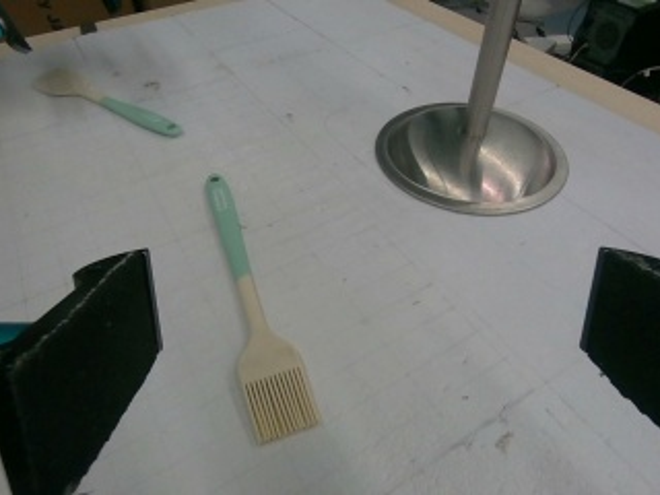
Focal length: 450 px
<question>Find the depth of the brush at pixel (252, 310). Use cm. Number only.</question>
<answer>25.3</answer>
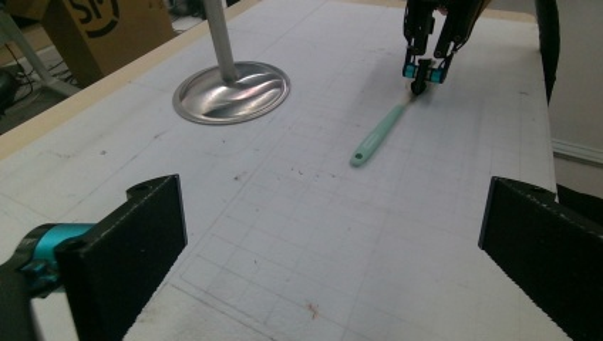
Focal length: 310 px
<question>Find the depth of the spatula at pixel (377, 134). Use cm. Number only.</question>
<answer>31.0</answer>
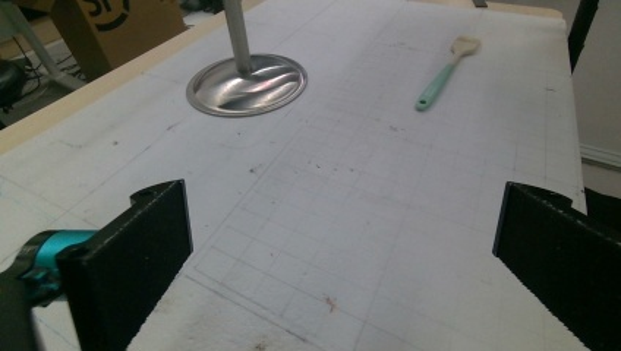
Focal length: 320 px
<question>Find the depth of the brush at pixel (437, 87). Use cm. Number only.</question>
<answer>36.5</answer>
